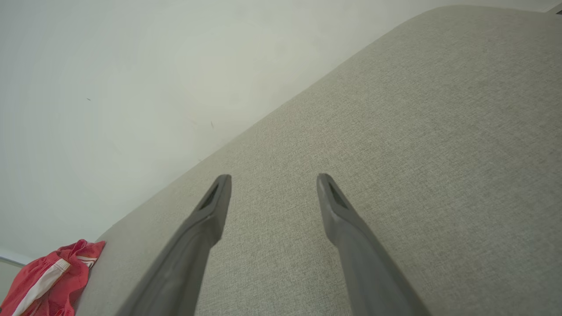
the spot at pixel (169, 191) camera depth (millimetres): 448
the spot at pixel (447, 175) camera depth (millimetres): 159
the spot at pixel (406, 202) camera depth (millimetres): 163
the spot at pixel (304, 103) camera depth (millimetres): 354
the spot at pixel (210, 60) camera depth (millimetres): 496
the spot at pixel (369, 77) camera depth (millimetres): 295
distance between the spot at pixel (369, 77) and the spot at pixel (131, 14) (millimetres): 484
